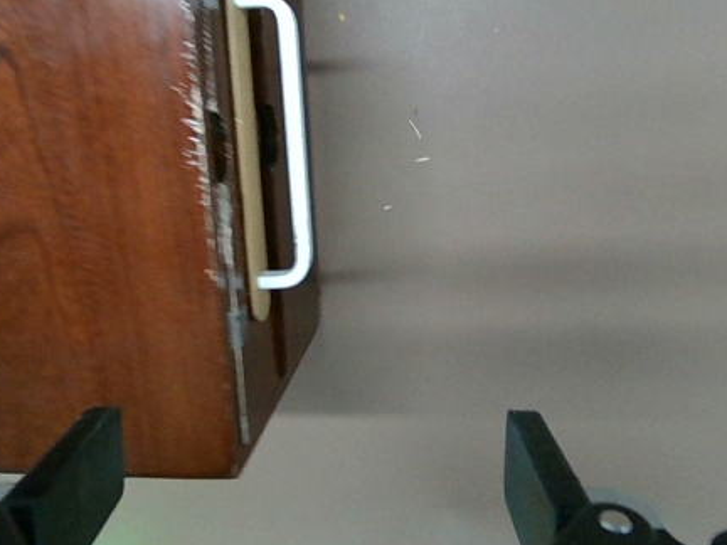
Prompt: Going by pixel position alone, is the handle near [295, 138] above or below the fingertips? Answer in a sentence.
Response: The handle near [295, 138] appears above the fingertips in the image.

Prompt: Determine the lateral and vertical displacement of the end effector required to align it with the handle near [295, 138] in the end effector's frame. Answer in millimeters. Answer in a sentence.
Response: To center the handle near [295, 138] on the tool axis, the gripper moves 24 millimeters left and 67 millimeters up.

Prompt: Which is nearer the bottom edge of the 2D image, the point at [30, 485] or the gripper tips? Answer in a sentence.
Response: The point at [30, 485] is closer to the bottom edge than the gripper tips.

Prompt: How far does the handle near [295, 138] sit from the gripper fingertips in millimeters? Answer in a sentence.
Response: Measured at the fingertips, my distance to the handle near [295, 138] is 212 millimeters.

